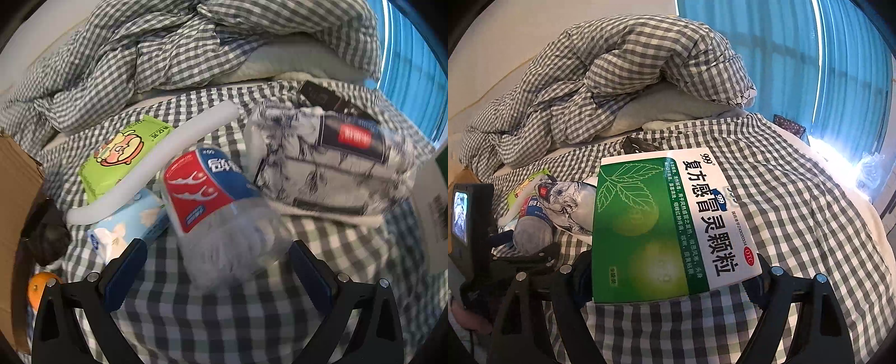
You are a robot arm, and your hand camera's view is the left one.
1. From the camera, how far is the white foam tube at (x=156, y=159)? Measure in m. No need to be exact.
approx. 0.11 m
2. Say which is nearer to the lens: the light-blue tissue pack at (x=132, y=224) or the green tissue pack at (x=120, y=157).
the light-blue tissue pack
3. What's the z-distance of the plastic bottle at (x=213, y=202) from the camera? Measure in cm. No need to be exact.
approx. 9 cm
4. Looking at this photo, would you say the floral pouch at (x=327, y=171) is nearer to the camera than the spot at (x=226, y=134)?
yep
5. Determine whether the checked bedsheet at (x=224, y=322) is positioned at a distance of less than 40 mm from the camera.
nope
